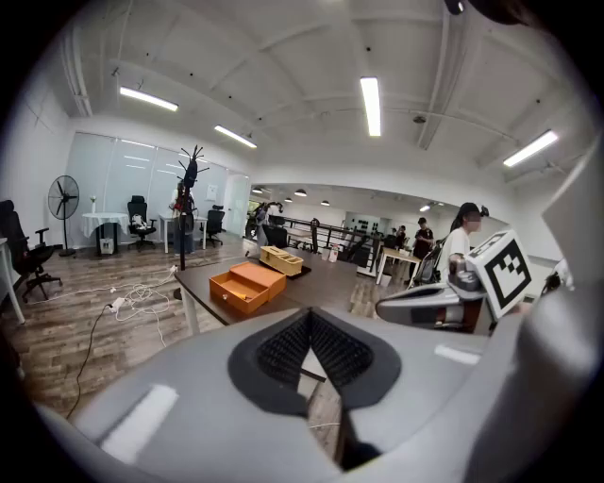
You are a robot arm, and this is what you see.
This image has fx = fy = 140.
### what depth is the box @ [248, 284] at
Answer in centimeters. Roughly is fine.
Around 60 cm

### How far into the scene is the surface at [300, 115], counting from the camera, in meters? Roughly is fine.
Around 2.46 m

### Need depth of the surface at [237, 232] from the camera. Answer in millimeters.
Around 4873 mm

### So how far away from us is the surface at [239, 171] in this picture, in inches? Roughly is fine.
Around 162 in

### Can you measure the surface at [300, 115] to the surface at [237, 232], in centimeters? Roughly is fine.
Around 413 cm

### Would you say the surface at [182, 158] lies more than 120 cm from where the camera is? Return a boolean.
True

